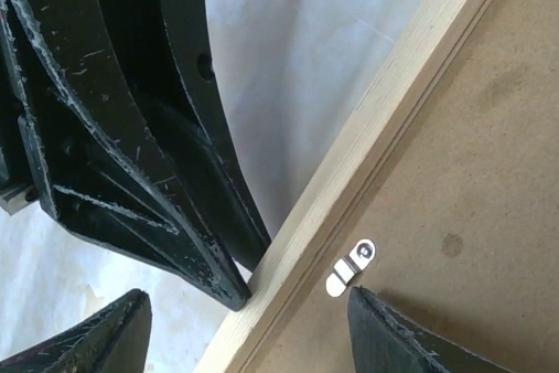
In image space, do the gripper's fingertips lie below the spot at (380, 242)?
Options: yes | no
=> yes
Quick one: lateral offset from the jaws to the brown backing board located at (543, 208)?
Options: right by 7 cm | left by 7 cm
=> right by 7 cm
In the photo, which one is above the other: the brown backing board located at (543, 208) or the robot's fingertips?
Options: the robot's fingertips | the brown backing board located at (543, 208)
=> the brown backing board located at (543, 208)
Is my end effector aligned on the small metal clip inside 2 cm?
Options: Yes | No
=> No
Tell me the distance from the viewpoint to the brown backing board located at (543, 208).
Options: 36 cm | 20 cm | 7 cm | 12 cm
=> 12 cm
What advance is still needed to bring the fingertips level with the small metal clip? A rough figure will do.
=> 1 cm
